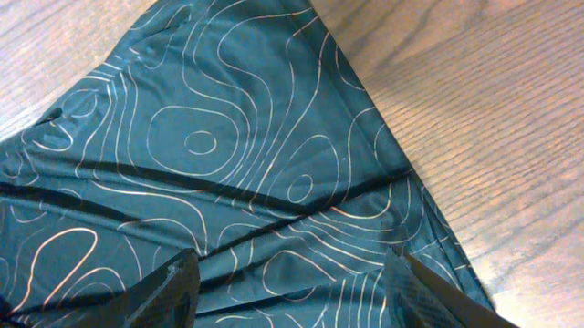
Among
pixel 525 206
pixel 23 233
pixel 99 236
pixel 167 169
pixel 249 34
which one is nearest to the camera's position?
pixel 525 206

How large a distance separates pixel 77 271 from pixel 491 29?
412 millimetres

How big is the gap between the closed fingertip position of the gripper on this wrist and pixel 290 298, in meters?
0.161

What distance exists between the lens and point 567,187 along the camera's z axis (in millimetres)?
195

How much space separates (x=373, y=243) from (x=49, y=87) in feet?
1.113

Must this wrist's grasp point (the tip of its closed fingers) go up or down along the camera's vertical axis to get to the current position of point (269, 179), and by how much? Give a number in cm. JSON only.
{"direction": "up", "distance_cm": 2.1}

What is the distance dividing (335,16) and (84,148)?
258 millimetres

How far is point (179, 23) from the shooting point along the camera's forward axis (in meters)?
0.252

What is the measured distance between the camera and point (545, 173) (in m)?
0.198

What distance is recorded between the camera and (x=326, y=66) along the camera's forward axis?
0.745ft

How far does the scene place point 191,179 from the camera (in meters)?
0.257

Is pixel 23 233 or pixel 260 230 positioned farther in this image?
pixel 23 233

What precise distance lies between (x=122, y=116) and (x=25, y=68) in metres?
0.130

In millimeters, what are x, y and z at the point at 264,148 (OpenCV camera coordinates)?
(-20, -12, 242)

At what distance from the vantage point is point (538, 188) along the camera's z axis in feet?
0.653

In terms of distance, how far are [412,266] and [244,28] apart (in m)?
0.221

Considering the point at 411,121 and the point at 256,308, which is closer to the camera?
the point at 411,121

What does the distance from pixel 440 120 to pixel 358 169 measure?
0.068 meters

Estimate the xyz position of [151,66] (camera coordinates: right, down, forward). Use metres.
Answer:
(-0.122, -0.085, 0.262)

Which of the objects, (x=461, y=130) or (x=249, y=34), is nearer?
(x=461, y=130)

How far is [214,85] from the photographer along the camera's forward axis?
25.0 cm

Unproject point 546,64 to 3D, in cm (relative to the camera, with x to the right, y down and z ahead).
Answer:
(17.2, -6.6, 19.6)

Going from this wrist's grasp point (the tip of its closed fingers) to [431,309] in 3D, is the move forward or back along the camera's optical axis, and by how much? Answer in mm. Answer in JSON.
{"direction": "back", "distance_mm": 32}

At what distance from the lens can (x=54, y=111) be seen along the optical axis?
287mm

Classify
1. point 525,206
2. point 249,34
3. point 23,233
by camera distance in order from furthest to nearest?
point 23,233, point 249,34, point 525,206

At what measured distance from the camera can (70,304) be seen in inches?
11.55

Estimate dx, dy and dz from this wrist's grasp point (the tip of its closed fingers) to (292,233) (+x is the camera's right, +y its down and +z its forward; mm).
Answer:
(3, 21, 139)
